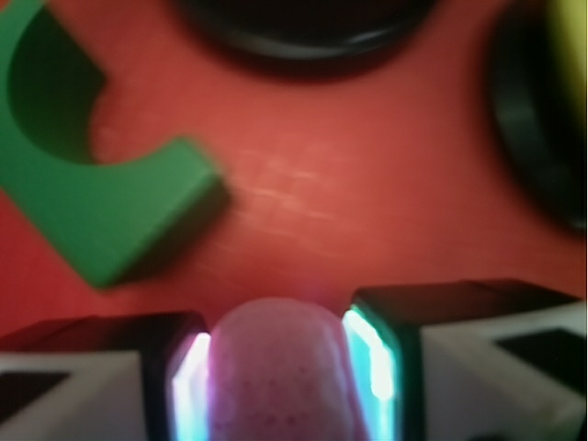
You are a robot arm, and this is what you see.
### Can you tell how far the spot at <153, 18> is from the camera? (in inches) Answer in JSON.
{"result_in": 3.6}

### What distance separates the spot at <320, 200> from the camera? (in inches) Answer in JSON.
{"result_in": 3.5}

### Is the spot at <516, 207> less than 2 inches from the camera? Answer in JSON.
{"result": false}

